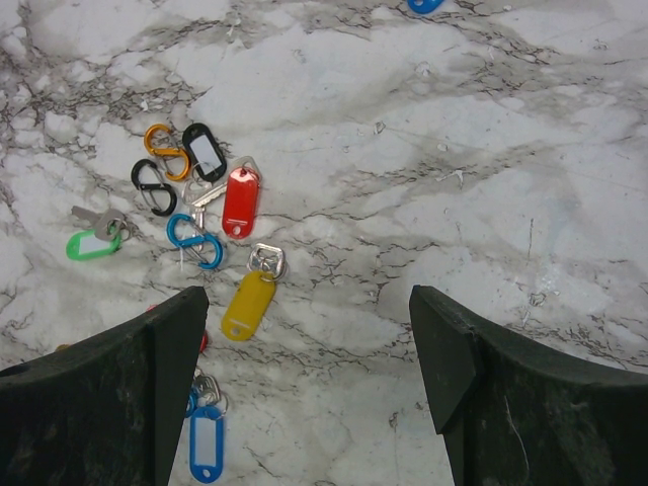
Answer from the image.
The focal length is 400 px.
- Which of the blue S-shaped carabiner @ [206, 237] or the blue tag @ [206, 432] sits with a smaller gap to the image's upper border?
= the blue S-shaped carabiner
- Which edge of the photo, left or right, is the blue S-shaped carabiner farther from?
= right
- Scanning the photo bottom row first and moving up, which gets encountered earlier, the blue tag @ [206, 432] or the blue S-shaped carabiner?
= the blue tag
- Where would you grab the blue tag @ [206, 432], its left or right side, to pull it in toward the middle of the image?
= right
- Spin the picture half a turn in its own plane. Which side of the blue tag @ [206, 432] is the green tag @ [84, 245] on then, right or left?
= right
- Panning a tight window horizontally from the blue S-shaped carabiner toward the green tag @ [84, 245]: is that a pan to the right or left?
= left
